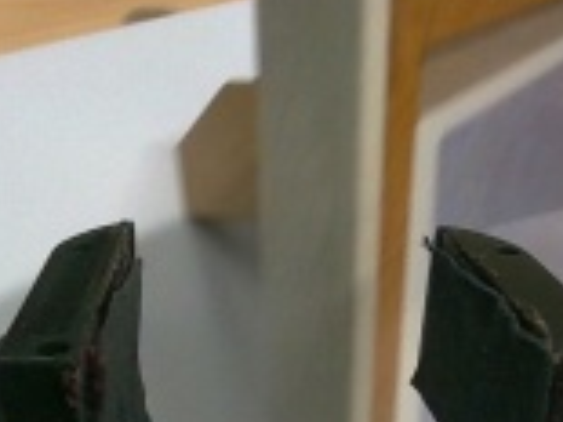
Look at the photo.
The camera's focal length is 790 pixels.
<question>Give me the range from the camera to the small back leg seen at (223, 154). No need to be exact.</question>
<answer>0.33 m</answer>
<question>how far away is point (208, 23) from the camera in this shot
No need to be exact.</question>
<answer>0.47 m</answer>
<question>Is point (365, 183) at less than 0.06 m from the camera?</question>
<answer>no</answer>
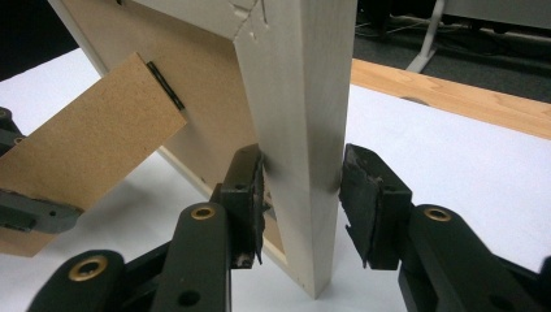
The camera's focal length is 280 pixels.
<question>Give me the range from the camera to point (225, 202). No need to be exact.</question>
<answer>0.07 m</answer>
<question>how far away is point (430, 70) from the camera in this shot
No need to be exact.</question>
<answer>1.49 m</answer>
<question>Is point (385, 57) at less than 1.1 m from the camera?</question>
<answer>no</answer>
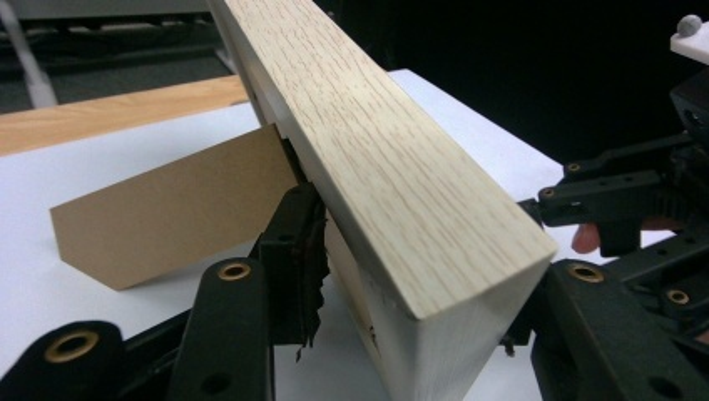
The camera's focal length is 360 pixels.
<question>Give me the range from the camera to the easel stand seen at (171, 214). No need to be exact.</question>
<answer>0.20 m</answer>
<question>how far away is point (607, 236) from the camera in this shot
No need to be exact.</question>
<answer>0.19 m</answer>
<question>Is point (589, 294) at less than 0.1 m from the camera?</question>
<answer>yes</answer>
